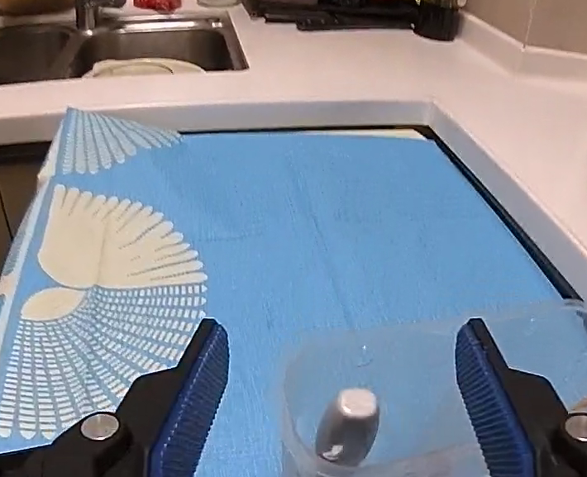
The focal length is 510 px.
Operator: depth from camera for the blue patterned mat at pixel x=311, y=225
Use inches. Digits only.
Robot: 19.2
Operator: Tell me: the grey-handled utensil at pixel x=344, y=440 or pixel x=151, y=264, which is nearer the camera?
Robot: grey-handled utensil at pixel x=344, y=440
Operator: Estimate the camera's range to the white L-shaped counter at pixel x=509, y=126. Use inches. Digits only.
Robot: 23.8
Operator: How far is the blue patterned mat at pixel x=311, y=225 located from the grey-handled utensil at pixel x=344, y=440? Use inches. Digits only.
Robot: 14.0
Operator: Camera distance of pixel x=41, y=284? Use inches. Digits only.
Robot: 14.7
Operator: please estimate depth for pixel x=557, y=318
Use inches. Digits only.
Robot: 8.0
